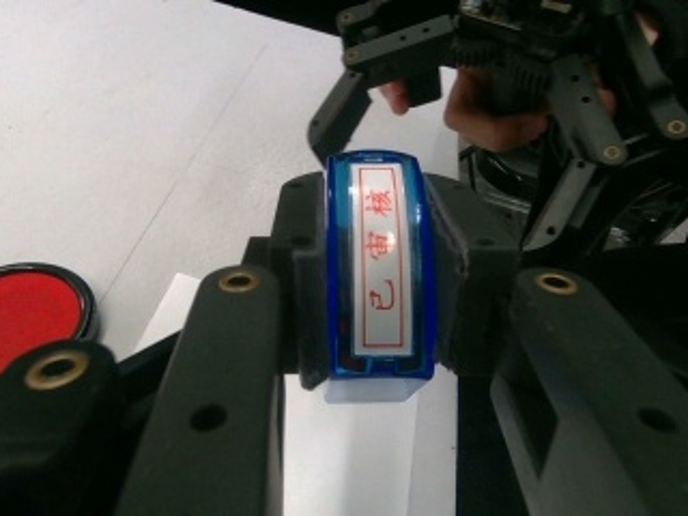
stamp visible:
yes
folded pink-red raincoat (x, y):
not in view
